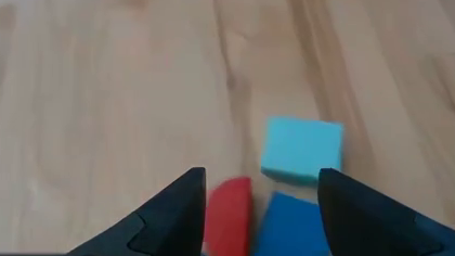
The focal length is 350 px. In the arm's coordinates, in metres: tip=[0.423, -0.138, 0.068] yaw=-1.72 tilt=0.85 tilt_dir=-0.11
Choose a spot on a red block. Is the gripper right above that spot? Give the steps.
Red block: pixel (230, 204)
Going straight down, the gripper lands at: (259, 225)
Error right in the picture ≈ -0.012 m
Error up in the picture ≈ 0.007 m
Picture right, in the arm's axes = (cos(yaw), sin(yaw)) = (cos(-1.72), sin(-1.72)) = (-0.149, -0.989)
Picture up, in the arm's axes = (-sin(yaw), cos(yaw)) = (0.989, -0.149)
Move = error right × picture right + error up × picture up = -0.012 × (-0.149, -0.989) + 0.007 × (0.989, -0.149) = (0.009, 0.011) m
Target = tip + move = (0.423, -0.138) + (0.009, 0.011) = (0.432, -0.127) m
Distance to move = √(0.009² + 0.011²) = 0.014 m
Lined up (within 0.02 m)? 0.014 < 0.02, so yes
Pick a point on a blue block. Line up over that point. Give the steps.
Blue block: pixel (293, 251)
Going straight down, the gripper lands at: (259, 225)
Error right in the picture ≈ 0.014 m
Error up in the picture ≈ -0.010 m
Picture right, in the arm's axes = (cos(yaw), sin(yaw)) = (cos(-1.72), sin(-1.72)) = (-0.149, -0.989)
Picture up, in the arm's axes = (-sin(yaw), cos(yaw)) = (0.989, -0.149)
Move = error right × picture right + error up × picture up = 0.014 × (-0.149, -0.989) + (-0.010) × (0.989, -0.149) = (-0.012, -0.012) m
Target = tip + move = (0.423, -0.138) + (-0.012, -0.012) = (0.411, -0.150) m
Distance to move = √((-0.012)² + (-0.012)²) = 0.017 m
Lined up before the move (within 0.02 m)? 0.017 < 0.02, so yes
